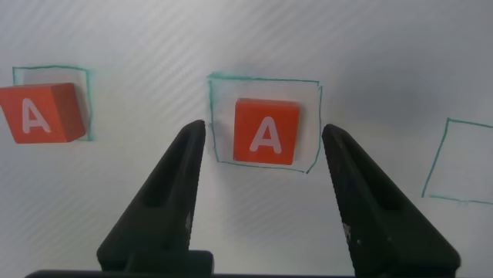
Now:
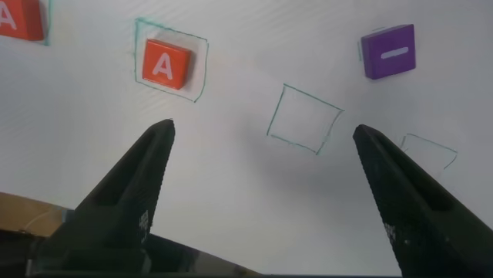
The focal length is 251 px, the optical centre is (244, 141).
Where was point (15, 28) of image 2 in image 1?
[48, 130]
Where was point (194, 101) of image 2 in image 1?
[306, 172]
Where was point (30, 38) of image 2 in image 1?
[69, 138]
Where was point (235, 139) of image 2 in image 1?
hidden
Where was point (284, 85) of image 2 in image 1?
[448, 120]
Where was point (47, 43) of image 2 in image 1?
[91, 138]
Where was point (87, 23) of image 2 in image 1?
[140, 99]
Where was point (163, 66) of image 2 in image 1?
[266, 137]
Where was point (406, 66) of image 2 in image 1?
out of view
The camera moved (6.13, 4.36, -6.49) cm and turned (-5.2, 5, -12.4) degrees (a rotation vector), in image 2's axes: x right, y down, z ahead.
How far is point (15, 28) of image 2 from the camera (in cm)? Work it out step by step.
In image 1: (48, 130)
Lens distortion: small
With the camera's turn undone = (48, 130) rotated by (5.2, -5, 12.4) degrees = (17, 57)
Shift in y = 57 - 28 = 29 px
Pixels from centre = 57 - 141 = -84 px
Depth = (focal length × move down - pixels from centre × move ahead) / shift = (251 × 4.36 - (-84) × (-6.49)) / 29 = (1094.36 - 545.16) / 29 = 549.2 / 29 = 18.9 cm
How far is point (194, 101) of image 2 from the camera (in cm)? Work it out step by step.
In image 1: (306, 172)
Lens distortion: small
With the camera's turn undone = (306, 172) rotated by (5.2, -5, 12.4) degrees = (277, 159)
Shift in x = 277 - 194 = 83 px
Pixels from centre = 277 - 244 = 33 px
Depth = (focal length × move right - pixels from centre × move ahead) / shift = (251 × 6.13 - 33 × (-6.49)) / 83 = (1538.63 - (-214.17)) / 83 = 1752.8 / 83 = 21.1 cm
